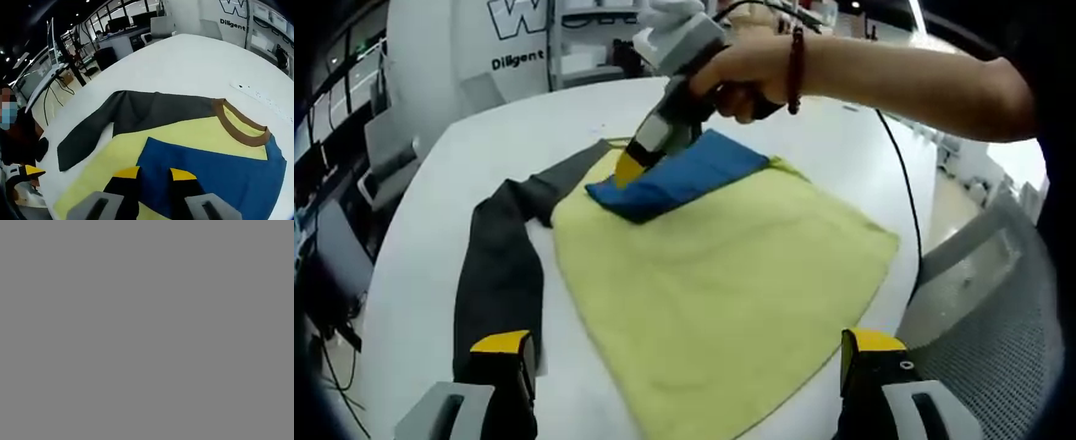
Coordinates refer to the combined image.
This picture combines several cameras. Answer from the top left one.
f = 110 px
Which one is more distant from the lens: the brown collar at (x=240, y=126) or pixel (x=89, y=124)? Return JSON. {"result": "pixel (x=89, y=124)"}
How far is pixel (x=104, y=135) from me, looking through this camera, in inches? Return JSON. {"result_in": 7.7}
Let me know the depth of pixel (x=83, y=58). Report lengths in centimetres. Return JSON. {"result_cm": 328.1}
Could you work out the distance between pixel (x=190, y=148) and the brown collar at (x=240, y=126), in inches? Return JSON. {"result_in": 4.2}
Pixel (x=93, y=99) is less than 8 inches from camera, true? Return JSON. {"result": false}
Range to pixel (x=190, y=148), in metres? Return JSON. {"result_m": 0.141}
